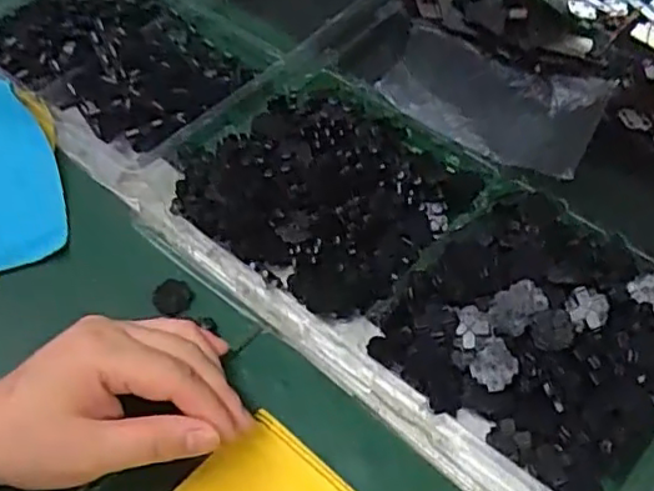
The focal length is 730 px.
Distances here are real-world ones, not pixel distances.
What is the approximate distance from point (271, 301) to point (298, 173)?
0.079 meters

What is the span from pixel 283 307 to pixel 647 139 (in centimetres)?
26.8

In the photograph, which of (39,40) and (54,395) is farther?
(39,40)

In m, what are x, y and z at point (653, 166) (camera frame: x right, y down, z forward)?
(0.213, -0.051, 0.470)

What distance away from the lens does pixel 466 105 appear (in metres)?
0.507

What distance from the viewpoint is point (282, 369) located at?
40.1cm

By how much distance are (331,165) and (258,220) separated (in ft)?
0.178

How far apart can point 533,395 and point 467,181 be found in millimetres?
153

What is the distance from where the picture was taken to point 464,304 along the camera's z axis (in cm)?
39.2

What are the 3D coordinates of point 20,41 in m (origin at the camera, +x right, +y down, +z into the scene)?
(-0.219, -0.145, 0.543)

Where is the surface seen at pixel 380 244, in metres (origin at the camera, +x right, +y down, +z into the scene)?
(0.031, -0.001, 0.422)

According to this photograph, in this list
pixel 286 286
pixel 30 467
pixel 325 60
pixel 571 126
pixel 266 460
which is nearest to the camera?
pixel 30 467

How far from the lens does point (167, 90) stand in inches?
20.01

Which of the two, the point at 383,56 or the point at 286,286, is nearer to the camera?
the point at 286,286

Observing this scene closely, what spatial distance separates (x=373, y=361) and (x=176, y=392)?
108mm

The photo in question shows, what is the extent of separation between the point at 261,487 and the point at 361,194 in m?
0.175

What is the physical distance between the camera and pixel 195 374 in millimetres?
345

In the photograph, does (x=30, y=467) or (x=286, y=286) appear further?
(x=286, y=286)

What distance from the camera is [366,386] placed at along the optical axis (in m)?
0.391

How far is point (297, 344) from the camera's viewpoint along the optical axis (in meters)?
0.407

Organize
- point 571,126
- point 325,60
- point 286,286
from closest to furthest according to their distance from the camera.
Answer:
point 286,286, point 571,126, point 325,60

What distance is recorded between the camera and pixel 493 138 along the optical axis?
1.586 ft

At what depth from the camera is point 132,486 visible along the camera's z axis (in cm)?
37.1
